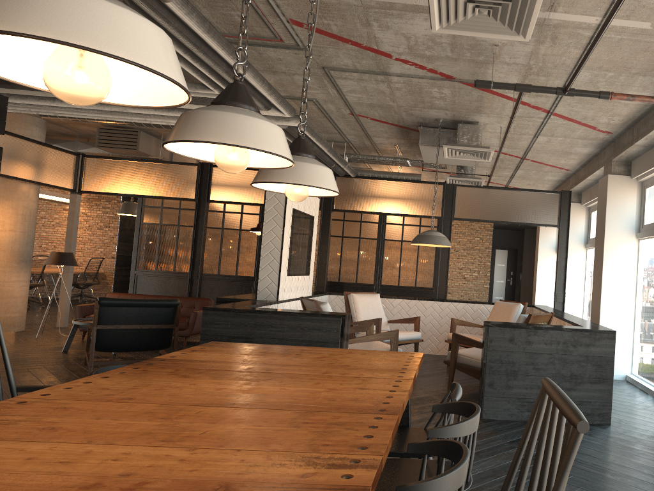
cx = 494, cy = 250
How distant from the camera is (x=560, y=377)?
4.66 m

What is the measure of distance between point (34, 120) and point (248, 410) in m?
8.80

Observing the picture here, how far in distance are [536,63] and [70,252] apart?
7198mm

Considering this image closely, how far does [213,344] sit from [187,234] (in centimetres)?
790

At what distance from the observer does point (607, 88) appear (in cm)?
510

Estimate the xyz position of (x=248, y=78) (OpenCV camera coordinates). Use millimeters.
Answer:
(-2001, -1390, 4299)

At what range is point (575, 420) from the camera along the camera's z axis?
0.86m

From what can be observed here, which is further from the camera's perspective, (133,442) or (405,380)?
(405,380)

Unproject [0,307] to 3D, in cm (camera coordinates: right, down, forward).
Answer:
(-694, 80, 745)

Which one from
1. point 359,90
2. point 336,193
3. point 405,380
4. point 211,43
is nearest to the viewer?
point 405,380

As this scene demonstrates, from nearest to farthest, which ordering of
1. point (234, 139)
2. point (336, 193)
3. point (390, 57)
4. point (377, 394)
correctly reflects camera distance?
1. point (234, 139)
2. point (377, 394)
3. point (336, 193)
4. point (390, 57)

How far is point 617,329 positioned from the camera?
6937mm

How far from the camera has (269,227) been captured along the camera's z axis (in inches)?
223

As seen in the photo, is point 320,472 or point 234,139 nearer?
point 320,472

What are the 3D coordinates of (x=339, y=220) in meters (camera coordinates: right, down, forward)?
(-2.86, -0.56, 9.72)

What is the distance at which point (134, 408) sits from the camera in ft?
5.12

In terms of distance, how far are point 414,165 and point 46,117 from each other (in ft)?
14.9

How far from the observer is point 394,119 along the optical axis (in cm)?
664

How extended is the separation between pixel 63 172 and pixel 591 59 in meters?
8.27

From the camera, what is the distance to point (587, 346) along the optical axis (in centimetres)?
468

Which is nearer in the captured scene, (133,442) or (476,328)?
(133,442)

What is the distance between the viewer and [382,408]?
174 cm

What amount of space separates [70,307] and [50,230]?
3.03 meters
